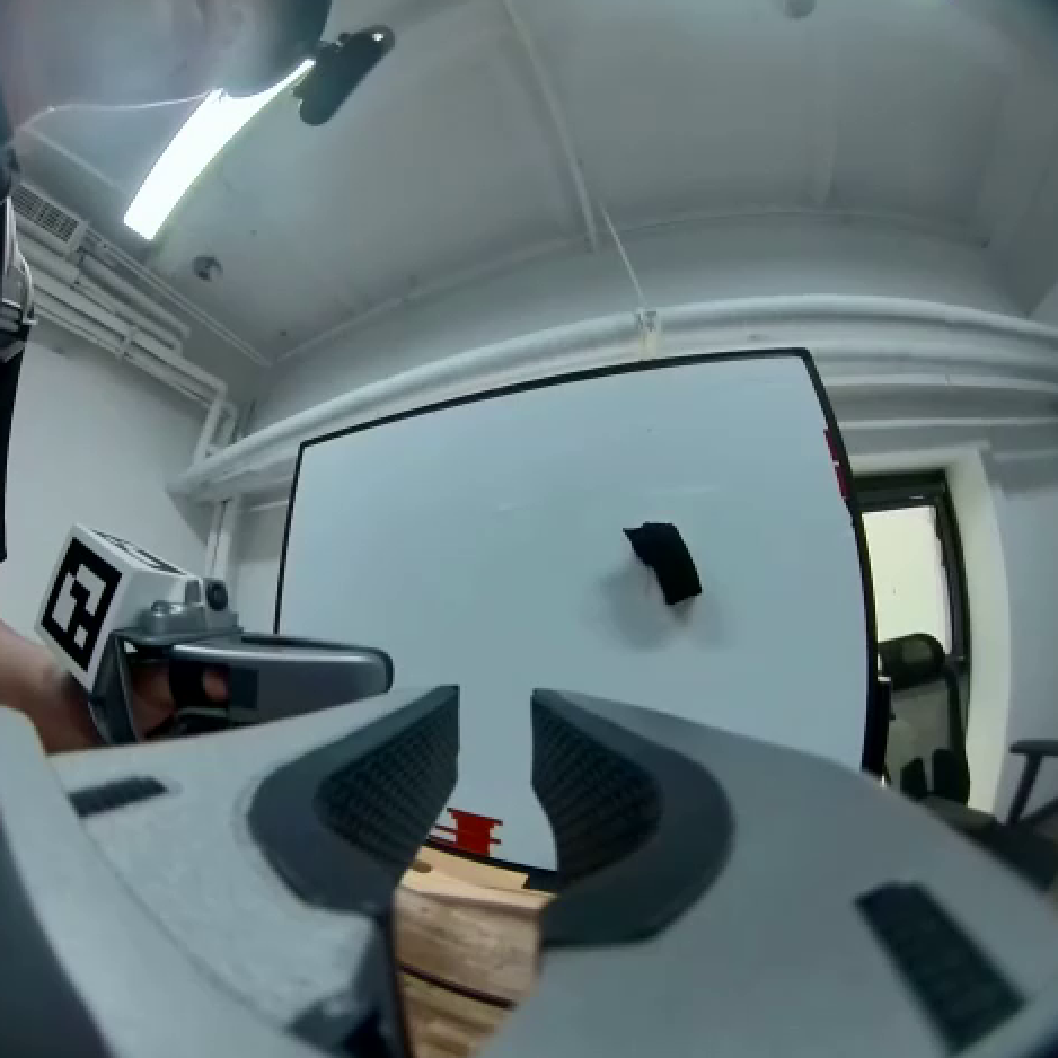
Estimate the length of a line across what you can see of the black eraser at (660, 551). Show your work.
Actual size ≈ 13.9 cm
Edges: (645, 521), (686, 602)
Size in the image = √((686 − 645)² + (602 − 521)²) = 91 px
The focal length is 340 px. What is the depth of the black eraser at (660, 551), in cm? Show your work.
Distance from the camera = focal length × actual size / size in the image = 340 × 13.9 / 91 = 51.9 cm
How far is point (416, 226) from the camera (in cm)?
144.3
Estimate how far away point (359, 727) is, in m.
0.076
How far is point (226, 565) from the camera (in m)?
1.904
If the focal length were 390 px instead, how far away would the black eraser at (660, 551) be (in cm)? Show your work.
Distance from the camera = focal length × actual size / size in the image = 390 × 13.9 / 91 = 59.6 cm
